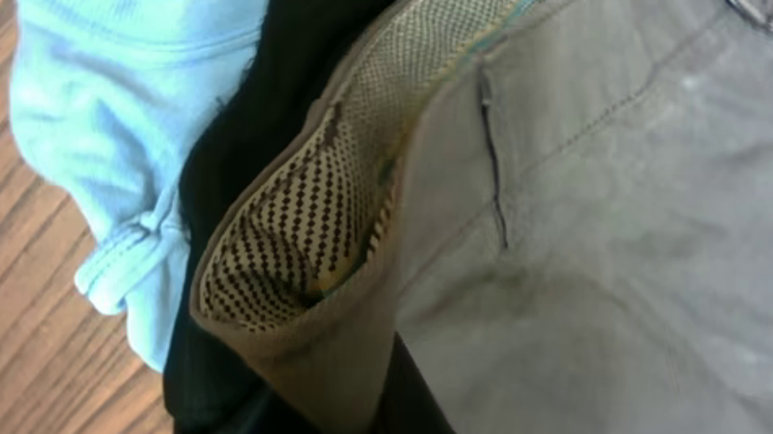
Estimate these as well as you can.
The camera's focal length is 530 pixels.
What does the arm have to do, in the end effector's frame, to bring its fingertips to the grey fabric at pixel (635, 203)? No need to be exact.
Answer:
10 centimetres right, 2 centimetres down, 10 centimetres forward
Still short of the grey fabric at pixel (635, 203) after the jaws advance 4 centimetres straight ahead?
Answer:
Yes
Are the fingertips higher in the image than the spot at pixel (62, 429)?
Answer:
Yes
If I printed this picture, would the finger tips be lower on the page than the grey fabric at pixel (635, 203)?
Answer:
Yes
